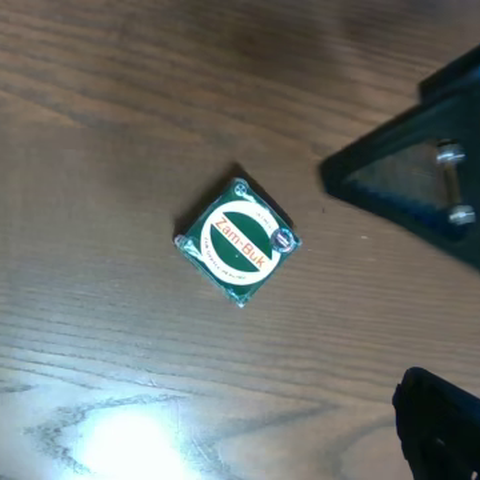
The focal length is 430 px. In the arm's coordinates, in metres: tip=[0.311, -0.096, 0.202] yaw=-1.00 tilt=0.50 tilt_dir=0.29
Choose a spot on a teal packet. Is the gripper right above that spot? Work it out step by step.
Teal packet: at (240, 240)
Spot straight below the gripper: (137, 294)
Gap right in the picture ≈ 0.068 m
Gap up in the picture ≈ 0.039 m
Picture right, in the arm's axes = (cos(yaw), sin(yaw)) = (cos(-1.00), sin(-1.00)) = (0.540, -0.841)
Picture up, in the arm's axes = (-sin(yaw), cos(yaw)) = (0.841, 0.540)
Move = gap right × picture right + gap up × picture up = 0.068 × (0.540, -0.841) + 0.039 × (0.841, 0.540) = (0.070, -0.036) m
Goal = tip + move = (0.311, -0.096) + (0.070, -0.036) = (0.381, -0.132) m
Distance to move = √(0.070² + (-0.036)²) = 0.079 m
Lined up (within 0.02 m)? 0.079 ≥ 0.02, so no
